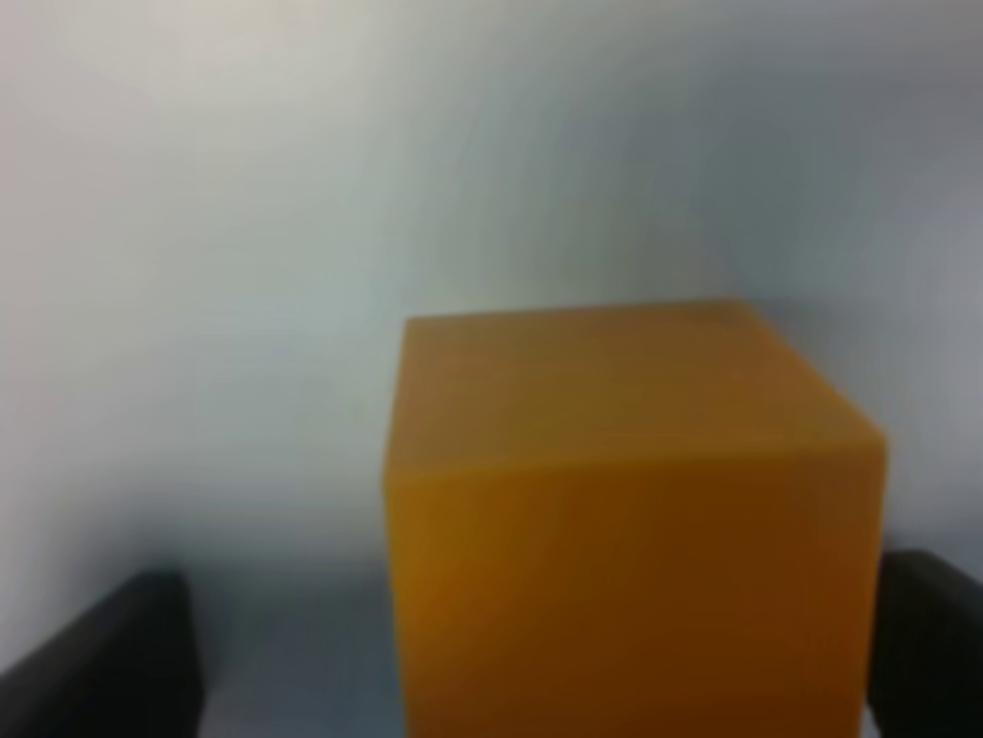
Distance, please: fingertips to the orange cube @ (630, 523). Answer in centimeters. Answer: ~3.8 cm
